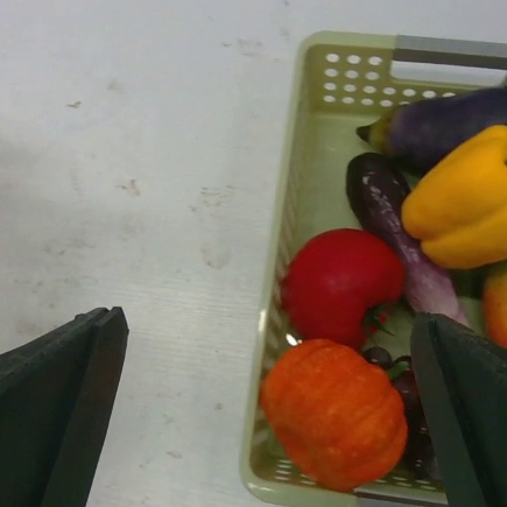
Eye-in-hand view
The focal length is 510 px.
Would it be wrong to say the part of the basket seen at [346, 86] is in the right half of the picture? no
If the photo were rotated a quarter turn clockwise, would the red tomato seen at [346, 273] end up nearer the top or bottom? bottom
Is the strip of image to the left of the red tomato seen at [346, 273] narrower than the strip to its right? no
